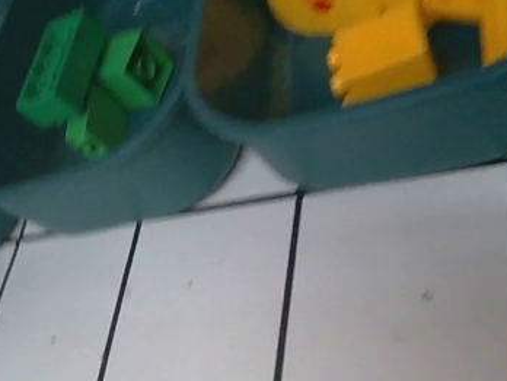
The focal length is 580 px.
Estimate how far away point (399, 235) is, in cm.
24.5
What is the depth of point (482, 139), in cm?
22.0
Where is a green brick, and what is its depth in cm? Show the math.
Position in the image: (136, 73)
Edge pixels: (113, 93), (160, 45)
Apparent size = sqrt((160 - 113)^2 + (93 - 45)^2) = 67 px
Real size ≈ 4.3 cm
Distance = focal length * real size / apparent size = 580 * 4.3 / 67 = 37.2 cm
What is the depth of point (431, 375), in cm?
21.3
